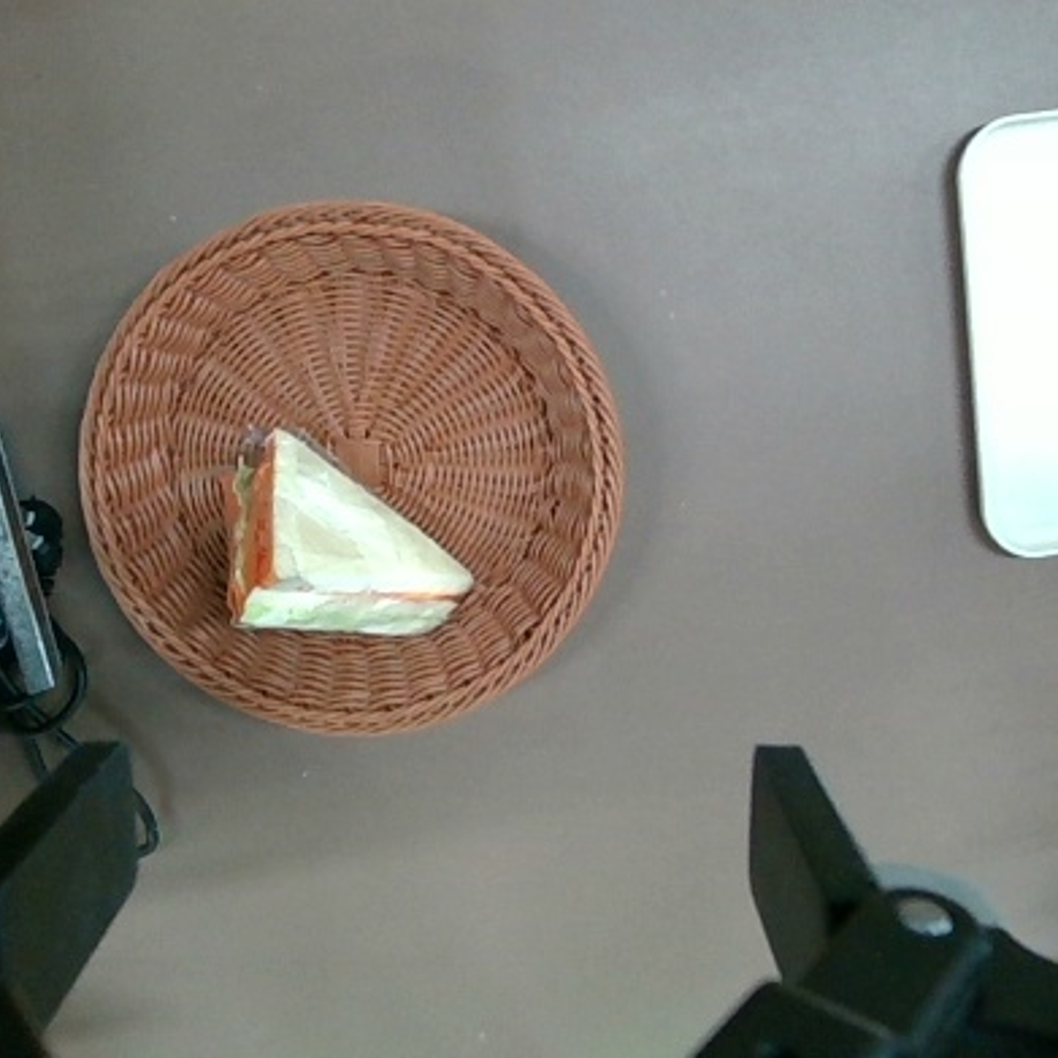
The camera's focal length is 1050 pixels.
1. What would you say the width of the basket weave is, in inches? Number only.
11.4
